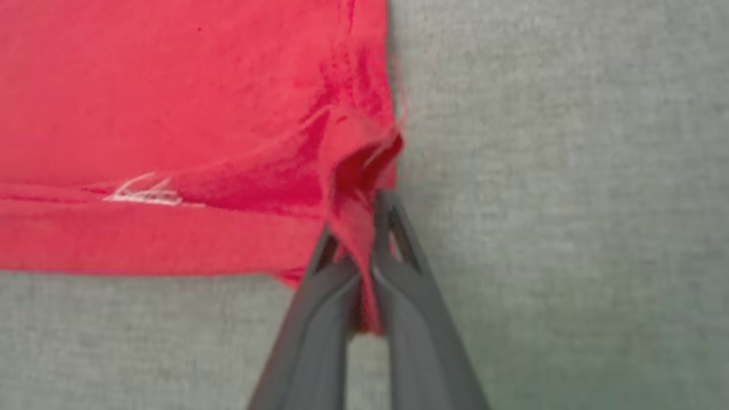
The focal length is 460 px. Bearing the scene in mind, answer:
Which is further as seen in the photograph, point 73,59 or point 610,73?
point 73,59

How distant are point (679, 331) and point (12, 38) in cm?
25.1

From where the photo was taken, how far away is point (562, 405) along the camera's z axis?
0.358 ft

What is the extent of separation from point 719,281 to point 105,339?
16.8 centimetres

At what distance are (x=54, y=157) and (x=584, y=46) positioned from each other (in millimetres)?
178

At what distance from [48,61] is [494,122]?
0.556ft

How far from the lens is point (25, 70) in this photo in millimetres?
173

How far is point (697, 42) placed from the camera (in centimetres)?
12.0

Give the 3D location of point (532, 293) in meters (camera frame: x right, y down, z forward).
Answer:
(0.042, 0.022, 0.115)

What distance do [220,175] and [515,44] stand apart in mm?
97

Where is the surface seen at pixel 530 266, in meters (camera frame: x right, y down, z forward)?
(0.042, 0.015, 0.117)

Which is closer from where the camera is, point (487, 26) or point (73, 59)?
point (487, 26)

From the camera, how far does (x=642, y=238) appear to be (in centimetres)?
11.2

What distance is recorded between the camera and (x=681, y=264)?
0.109m

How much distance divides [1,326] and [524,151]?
17.6cm

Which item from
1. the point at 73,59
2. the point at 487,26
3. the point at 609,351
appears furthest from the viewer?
the point at 73,59

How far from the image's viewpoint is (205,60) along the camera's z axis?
15.5 centimetres

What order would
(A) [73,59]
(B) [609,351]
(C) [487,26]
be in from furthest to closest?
1. (A) [73,59]
2. (C) [487,26]
3. (B) [609,351]

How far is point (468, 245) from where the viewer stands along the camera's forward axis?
121 millimetres

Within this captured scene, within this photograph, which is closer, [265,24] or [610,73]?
[610,73]

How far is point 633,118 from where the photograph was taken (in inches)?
4.67

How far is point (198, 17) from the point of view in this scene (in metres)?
0.161

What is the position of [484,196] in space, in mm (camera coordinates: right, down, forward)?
(32, -3, 123)
